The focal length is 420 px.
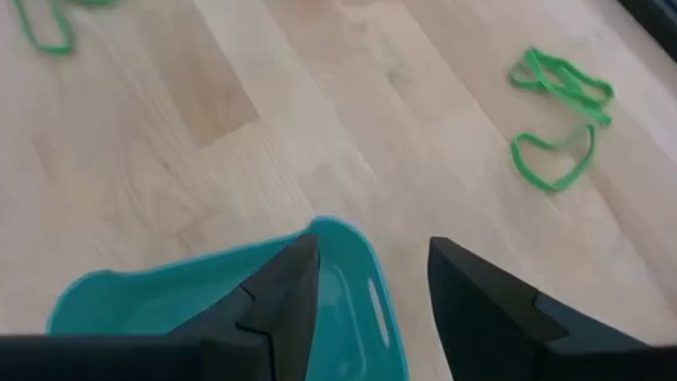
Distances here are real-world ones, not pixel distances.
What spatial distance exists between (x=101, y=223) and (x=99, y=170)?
0.118 ft

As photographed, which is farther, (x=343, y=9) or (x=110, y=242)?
(x=343, y=9)

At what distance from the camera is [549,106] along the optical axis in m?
0.297

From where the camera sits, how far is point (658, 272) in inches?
10.37

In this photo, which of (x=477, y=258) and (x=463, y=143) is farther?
(x=463, y=143)

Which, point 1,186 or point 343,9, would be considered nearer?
point 1,186

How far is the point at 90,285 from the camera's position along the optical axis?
0.645 ft

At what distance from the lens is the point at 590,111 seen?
0.294 meters

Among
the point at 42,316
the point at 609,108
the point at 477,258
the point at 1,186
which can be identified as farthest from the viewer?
the point at 609,108

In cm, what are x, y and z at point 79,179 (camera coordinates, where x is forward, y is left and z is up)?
(26.7, 16.8, 0.7)

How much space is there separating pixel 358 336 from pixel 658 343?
0.597 ft

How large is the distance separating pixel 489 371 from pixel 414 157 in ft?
0.706

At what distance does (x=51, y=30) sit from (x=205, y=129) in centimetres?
14.4

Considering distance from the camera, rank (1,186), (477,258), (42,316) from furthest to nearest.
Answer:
(1,186) > (42,316) > (477,258)

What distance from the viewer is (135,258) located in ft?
0.834

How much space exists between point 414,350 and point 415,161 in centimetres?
11.9

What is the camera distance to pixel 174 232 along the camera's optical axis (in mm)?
260

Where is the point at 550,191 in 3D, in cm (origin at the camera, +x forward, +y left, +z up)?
(27.7, -14.2, 0.0)

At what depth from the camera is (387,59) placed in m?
0.304

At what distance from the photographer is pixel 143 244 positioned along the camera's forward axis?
25.7 centimetres

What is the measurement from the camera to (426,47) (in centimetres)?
30.8

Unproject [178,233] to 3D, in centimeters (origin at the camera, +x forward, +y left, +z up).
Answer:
(26.0, 10.0, -2.7)

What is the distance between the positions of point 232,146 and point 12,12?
0.662 ft
